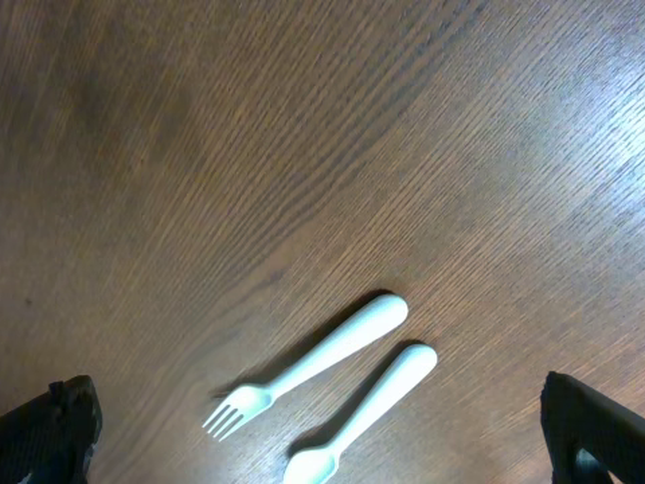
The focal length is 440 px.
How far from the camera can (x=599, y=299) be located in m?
0.245

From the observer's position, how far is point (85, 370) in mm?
287

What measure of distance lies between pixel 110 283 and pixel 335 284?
0.133 m

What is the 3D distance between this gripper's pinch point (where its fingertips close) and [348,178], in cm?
14.2

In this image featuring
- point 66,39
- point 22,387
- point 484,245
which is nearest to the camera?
point 66,39

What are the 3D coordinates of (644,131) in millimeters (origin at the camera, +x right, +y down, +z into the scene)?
(148, -51, 204)

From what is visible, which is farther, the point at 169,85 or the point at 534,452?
the point at 534,452

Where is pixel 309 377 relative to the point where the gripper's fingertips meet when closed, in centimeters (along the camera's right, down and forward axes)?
(-0.5, 4.8, 17.3)

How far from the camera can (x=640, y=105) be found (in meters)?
0.199

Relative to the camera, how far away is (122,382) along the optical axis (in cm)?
29.1

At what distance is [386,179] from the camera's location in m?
0.219

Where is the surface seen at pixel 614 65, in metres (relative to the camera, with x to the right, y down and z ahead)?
(0.127, -0.077, 0.192)

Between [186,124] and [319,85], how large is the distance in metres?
0.067

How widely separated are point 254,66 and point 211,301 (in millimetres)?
134

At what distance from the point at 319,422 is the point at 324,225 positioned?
150mm

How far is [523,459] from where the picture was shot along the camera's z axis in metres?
0.307

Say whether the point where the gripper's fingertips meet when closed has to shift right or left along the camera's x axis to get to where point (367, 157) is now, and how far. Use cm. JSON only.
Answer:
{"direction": "right", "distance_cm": 2.5}

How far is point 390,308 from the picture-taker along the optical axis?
24.5 cm

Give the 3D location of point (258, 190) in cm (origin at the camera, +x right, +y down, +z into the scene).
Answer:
(-3.3, -2.7, 22.3)

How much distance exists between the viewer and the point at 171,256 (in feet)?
0.799

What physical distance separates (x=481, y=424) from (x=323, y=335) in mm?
128

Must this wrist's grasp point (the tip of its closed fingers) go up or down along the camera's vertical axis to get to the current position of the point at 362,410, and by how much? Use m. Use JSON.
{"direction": "down", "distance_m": 0.074}

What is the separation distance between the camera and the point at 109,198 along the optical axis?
22.9cm

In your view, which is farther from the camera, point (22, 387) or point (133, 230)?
point (22, 387)

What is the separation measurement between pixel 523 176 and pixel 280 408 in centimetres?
20.8

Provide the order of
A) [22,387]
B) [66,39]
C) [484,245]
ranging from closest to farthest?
[66,39] < [484,245] < [22,387]
